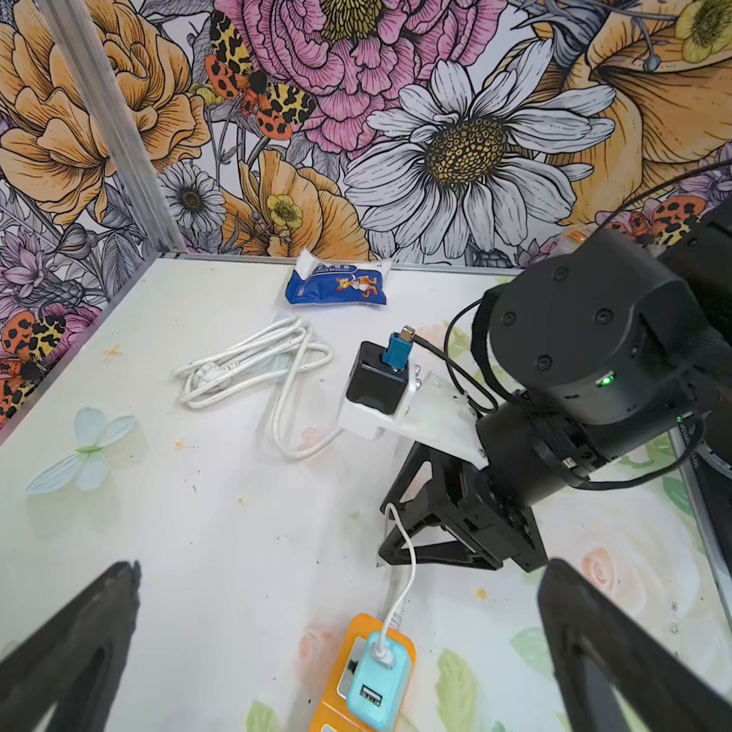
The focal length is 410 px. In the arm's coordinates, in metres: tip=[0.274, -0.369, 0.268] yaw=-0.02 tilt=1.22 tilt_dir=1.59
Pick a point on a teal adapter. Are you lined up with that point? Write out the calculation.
Teal adapter: pixel (375, 688)
Going straight down, the gripper lands at: (376, 690)
Error right in the image ≈ -0.001 m
Error up in the image ≈ 0.001 m
Image right, in the arm's axes = (cos(yaw), sin(yaw)) = (cos(-0.02), sin(-0.02)) = (1.000, -0.020)
Image up, in the arm's axes = (-sin(yaw), cos(yaw)) = (0.020, 1.000)
Move = error right · image right + error up · image up = -0.001 · (1.000, -0.020) + 0.001 · (0.020, 1.000) = (-0.001, 0.001) m
New position = tip + move = (0.274, -0.369) + (-0.001, 0.001) = (0.273, -0.368) m
Distance to move = √((-0.001)² + 0.001²) = 0.001 m
Lined up (within 0.02 m)? 0.001 < 0.02, so yes
